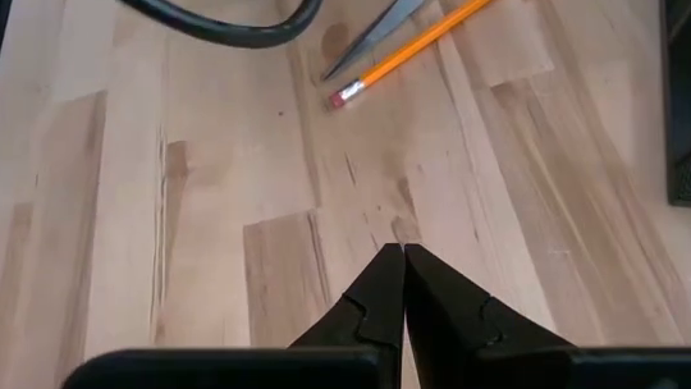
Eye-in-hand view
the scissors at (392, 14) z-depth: 24 cm
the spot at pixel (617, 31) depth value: 20 cm
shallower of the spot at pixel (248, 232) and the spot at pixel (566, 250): the spot at pixel (566, 250)
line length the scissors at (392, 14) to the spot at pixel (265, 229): 14 cm
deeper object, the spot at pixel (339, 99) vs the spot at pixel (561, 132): the spot at pixel (339, 99)
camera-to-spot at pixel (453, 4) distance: 23 cm
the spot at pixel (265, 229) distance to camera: 21 cm
